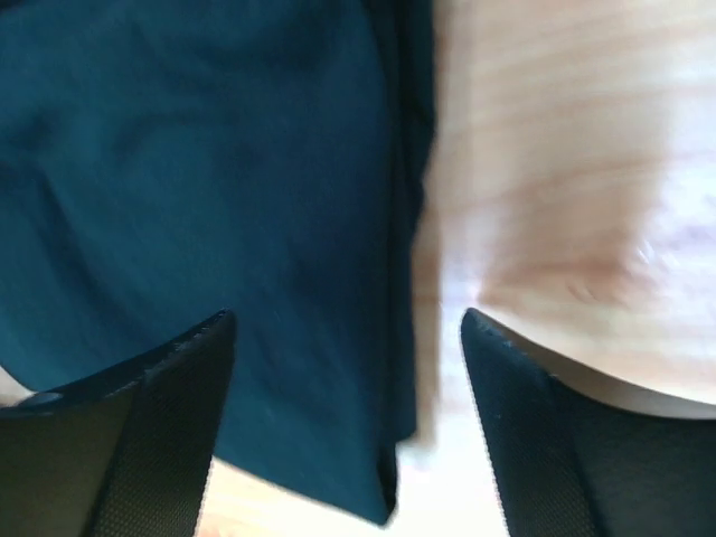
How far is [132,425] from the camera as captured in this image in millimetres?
82

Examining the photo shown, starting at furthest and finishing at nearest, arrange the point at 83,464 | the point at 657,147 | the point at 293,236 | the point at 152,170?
the point at 152,170 > the point at 293,236 > the point at 657,147 > the point at 83,464

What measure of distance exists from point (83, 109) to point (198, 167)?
5.3 centimetres

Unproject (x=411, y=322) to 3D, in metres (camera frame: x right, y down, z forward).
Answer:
(0.022, 0.021, 0.163)

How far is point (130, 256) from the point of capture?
0.195 m

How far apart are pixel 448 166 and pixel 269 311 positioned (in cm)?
8.4

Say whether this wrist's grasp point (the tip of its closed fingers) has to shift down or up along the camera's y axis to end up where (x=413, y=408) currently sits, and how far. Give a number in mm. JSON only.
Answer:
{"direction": "down", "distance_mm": 36}

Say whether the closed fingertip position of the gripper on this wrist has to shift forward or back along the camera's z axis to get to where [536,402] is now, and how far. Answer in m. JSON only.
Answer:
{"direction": "back", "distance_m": 0.054}

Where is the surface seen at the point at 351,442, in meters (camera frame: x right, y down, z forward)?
(0.000, 0.066, 0.161)

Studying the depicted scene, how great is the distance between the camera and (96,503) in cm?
7.1

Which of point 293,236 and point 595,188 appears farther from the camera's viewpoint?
point 293,236

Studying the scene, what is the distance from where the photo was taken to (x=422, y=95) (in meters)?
0.139

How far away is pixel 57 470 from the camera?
0.061 meters

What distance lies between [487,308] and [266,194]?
0.089 meters

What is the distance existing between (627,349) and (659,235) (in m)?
0.039

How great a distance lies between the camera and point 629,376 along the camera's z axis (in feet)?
0.465

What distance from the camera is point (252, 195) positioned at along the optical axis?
0.516 ft

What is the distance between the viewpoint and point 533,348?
11.2 cm

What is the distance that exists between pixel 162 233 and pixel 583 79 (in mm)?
163

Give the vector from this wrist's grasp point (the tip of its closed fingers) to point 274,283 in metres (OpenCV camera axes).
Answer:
(-0.028, -0.014, 0.013)

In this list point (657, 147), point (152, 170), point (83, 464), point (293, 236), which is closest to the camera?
point (83, 464)

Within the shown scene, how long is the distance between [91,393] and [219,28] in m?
0.113

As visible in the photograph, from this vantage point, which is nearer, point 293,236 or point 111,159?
point 293,236

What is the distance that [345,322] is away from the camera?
0.153 meters

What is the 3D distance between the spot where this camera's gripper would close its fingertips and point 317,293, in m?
0.017

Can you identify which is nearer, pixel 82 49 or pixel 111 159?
pixel 82 49

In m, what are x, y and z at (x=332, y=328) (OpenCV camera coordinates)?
(-0.007, 0.022, 0.155)
